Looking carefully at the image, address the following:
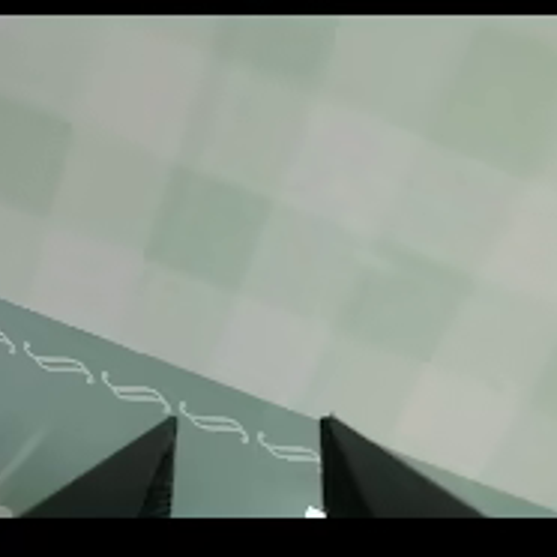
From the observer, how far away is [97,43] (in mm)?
248

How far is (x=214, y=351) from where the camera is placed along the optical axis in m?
0.284

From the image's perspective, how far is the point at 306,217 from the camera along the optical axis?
0.857 feet

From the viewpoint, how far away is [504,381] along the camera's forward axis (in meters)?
0.275

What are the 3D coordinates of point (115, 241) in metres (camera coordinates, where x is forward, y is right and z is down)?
(0.272, -0.065, -0.015)

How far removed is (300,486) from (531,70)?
0.619ft

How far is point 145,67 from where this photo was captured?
0.249 meters

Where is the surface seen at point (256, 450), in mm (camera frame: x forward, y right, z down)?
(297, -10, 75)

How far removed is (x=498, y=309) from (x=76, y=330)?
6.72 inches

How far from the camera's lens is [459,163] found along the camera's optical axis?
0.818 feet

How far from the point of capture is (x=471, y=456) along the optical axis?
0.288 meters

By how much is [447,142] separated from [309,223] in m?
0.057

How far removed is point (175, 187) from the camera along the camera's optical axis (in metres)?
0.262

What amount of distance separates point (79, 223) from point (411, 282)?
0.434 ft

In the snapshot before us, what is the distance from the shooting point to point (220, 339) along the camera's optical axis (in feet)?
0.923

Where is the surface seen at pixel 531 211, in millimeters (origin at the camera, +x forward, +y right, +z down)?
(253, 90, -24)

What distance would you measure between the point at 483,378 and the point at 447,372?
0.014 meters

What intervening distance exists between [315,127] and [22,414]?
181mm
